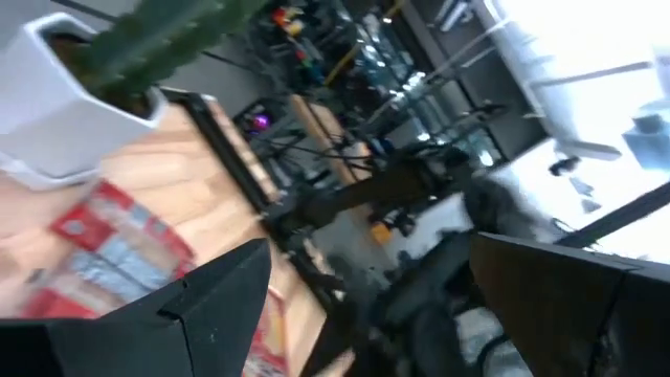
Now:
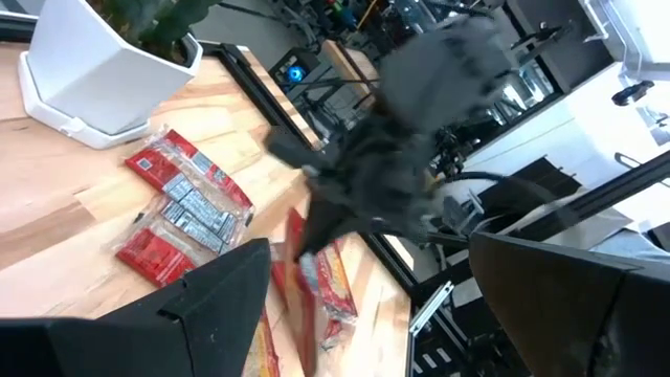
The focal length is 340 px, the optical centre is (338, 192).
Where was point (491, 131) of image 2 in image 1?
[444, 189]
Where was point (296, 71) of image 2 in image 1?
[261, 119]
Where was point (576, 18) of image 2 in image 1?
[516, 98]
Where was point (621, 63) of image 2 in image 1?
[554, 139]
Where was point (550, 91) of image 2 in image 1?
[497, 157]
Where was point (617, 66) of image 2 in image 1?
[551, 141]
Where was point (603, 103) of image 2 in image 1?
[541, 172]
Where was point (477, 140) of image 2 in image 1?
[433, 197]
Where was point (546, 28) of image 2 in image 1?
[492, 104]
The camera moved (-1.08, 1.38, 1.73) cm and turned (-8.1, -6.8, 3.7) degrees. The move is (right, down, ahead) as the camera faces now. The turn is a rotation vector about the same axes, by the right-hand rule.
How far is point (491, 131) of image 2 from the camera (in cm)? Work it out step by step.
Same point in image 1: (444, 189)
Lens distortion: small
With the camera's turn undone = (444, 189) rotated by (8.1, 6.8, -3.7) degrees = (490, 131)
Parallax in x = 490 - 491 = -1 px, too small to triangulate
Depth by eye ≈ 493.5 cm
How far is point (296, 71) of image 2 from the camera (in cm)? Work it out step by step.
Same point in image 1: (261, 119)
Lens distortion: small
With the camera's turn undone = (261, 119) rotated by (8.1, 6.8, -3.7) degrees = (294, 73)
Parallax in x = 294 - 296 = -2 px, too small to triangulate
Depth by eye ≈ 261.1 cm
